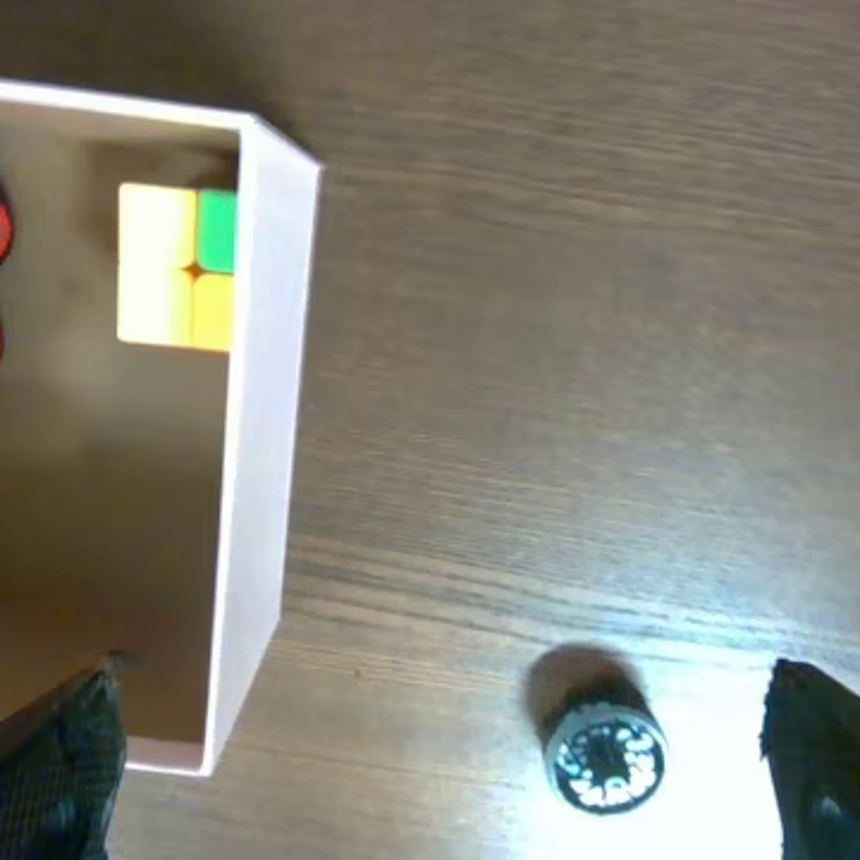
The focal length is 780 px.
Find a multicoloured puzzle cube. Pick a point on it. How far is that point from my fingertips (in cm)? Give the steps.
Where the fingertips would meet: pixel (421, 711), depth ≈ 9.5 cm
Multicoloured puzzle cube: pixel (177, 235), depth ≈ 24.6 cm
Forward = object depth - fingertip depth = 24.6 - 9.5 = 15.1 cm
Right of the fingertips ≈ -7.8 cm
Down from the fingertips ≈ -9.6 cm
Distance = √(forward² + right² + down²) = √(15.1² + (-7.8)² + (-9.6)²) = 19.5 cm
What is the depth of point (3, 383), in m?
0.309
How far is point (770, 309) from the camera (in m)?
0.301
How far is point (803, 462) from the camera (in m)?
0.314
